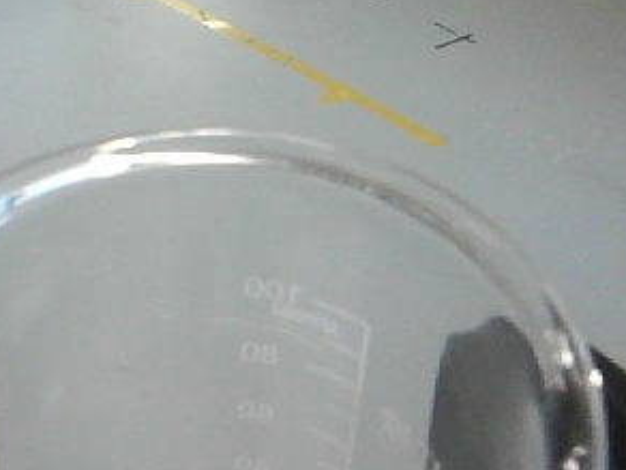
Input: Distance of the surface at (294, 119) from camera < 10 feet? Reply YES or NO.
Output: YES
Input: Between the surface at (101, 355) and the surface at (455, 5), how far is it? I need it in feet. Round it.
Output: roughly 9 feet
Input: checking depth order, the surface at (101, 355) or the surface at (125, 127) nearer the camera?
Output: the surface at (101, 355)
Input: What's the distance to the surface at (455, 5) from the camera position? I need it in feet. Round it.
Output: roughly 9 feet
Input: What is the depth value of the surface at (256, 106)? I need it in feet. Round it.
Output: roughly 7 feet
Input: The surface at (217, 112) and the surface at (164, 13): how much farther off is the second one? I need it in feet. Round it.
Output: roughly 1 foot
